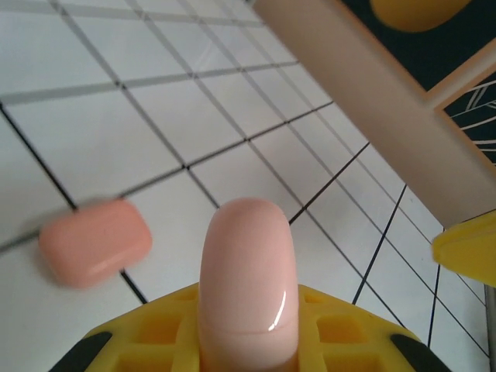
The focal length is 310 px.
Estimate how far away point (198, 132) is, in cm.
30.9
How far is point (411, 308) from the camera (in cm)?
35.1
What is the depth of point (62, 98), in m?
0.240
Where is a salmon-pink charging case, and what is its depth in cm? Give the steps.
Position in the image: (101, 239)
Edges: (79, 210), (112, 274)
Apparent size = √((112 - 79)² + (274 - 210)²) = 72 px
True size ≈ 4.3 cm
Distance = focal length · true size / apparent size = 310 · 4.3 / 72 = 18.5 cm
